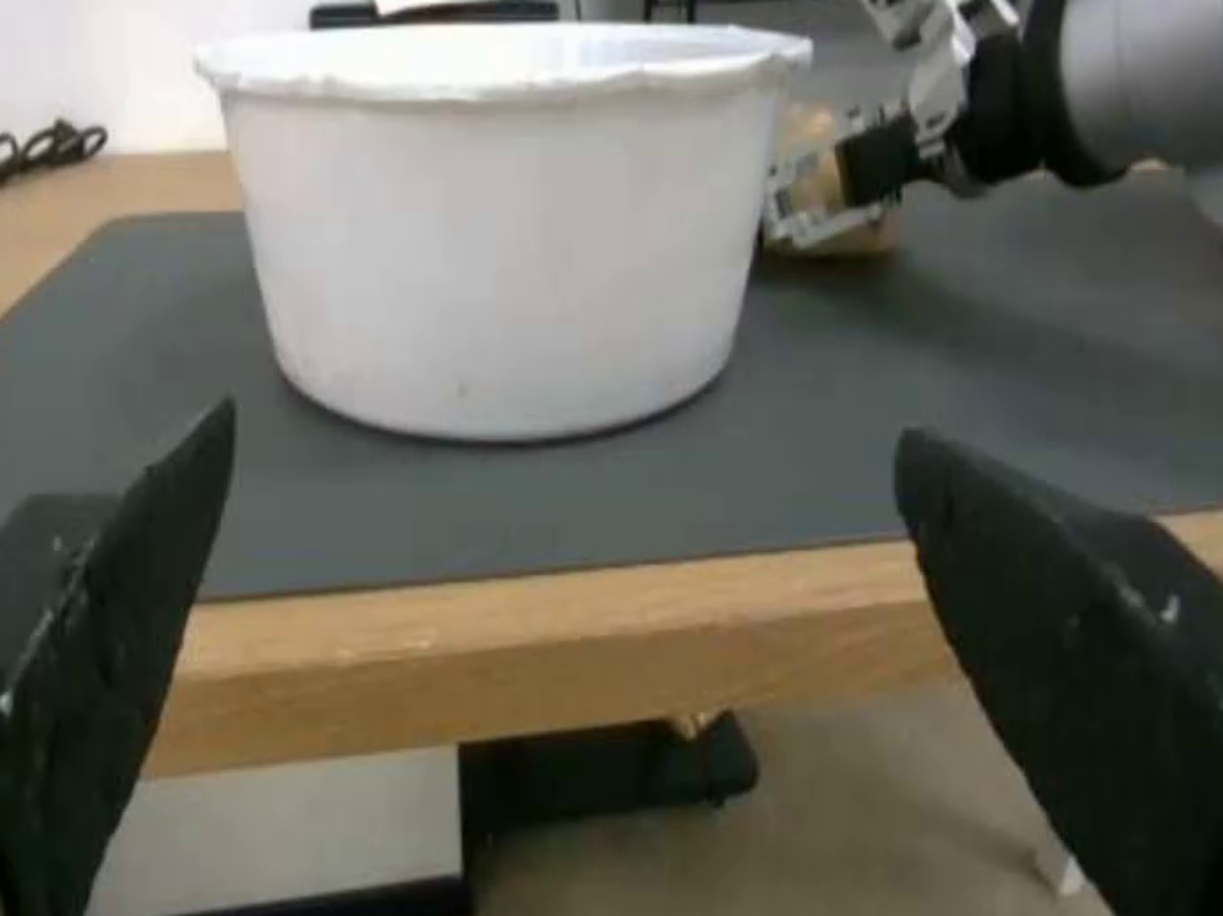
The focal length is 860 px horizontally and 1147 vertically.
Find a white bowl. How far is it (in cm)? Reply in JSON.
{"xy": [505, 216], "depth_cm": 26.4}
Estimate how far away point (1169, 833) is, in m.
0.08
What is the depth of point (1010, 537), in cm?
10.4
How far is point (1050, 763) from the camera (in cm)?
9.8
